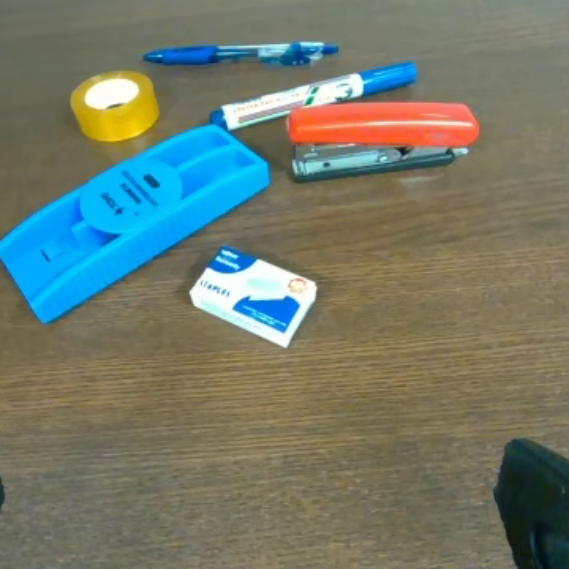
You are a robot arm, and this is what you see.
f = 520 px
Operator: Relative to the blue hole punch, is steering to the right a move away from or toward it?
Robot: away from
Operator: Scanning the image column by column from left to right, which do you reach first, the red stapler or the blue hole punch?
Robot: the blue hole punch
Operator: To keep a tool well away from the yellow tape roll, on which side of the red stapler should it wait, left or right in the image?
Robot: right
